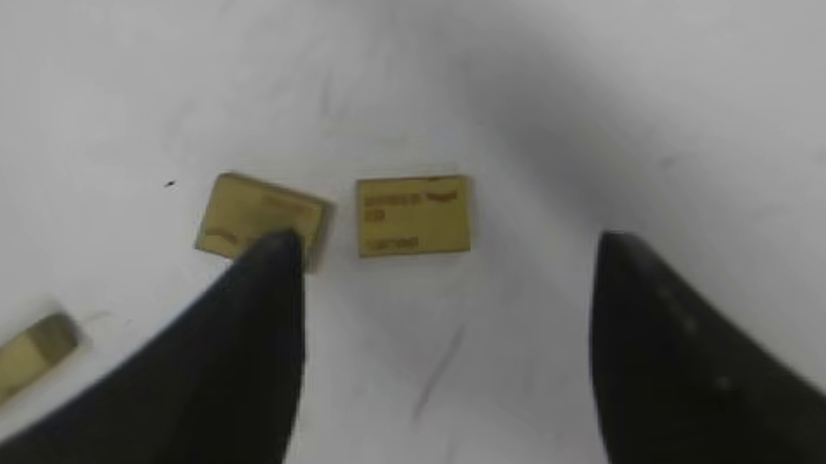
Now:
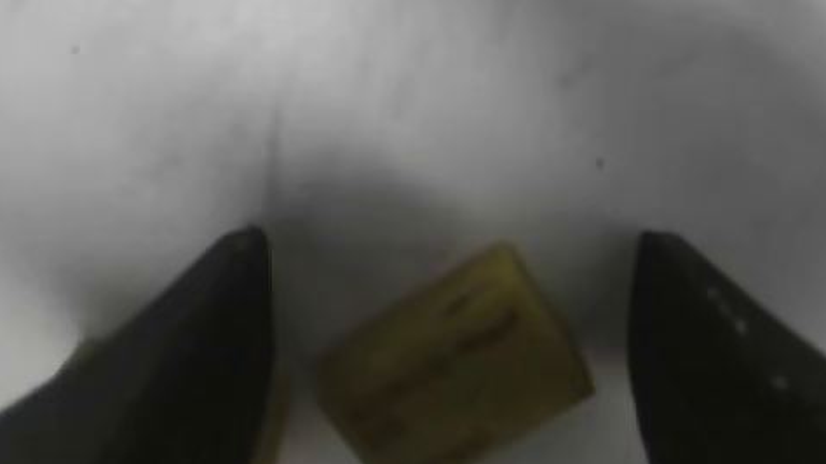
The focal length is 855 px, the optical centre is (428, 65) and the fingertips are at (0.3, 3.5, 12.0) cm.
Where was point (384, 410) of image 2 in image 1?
[380, 205]
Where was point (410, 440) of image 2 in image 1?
[383, 225]
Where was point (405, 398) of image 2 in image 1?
[391, 205]
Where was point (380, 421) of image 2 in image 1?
[375, 209]
